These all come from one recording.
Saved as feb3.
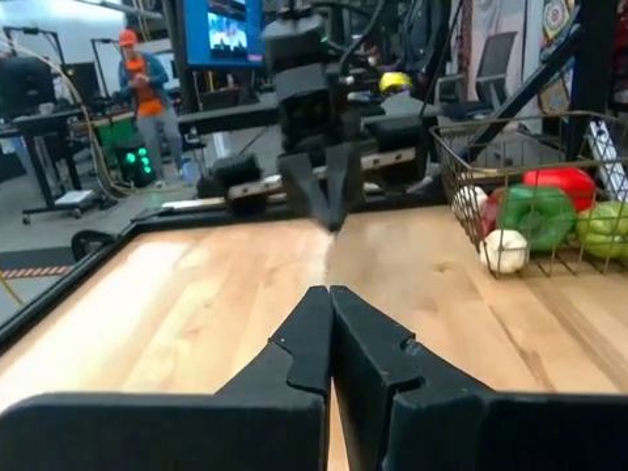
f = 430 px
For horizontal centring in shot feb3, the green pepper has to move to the left.
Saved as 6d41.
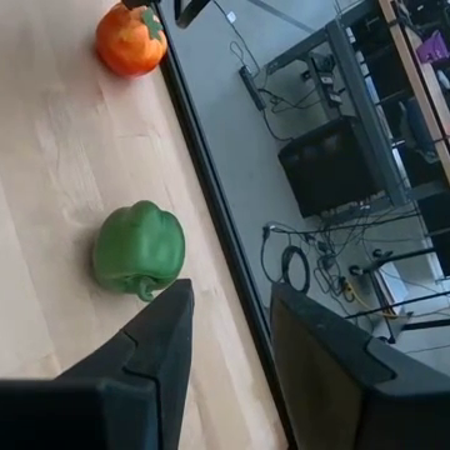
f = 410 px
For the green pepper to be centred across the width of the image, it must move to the right.
